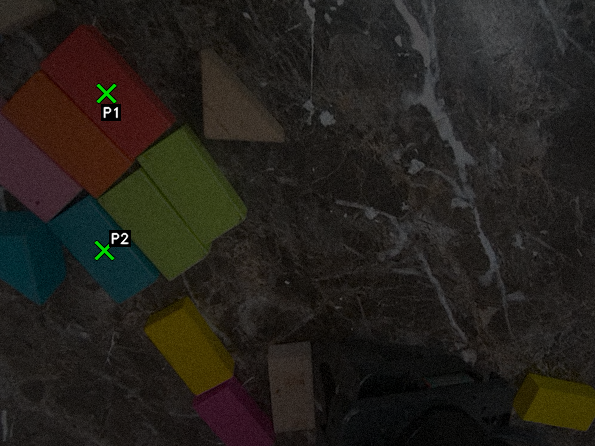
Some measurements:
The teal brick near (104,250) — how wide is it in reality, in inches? Somewhere near 1.2 inches.
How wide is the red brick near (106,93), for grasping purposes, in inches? Roughly 1.3 inches.
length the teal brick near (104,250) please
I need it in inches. 2.3 inches.
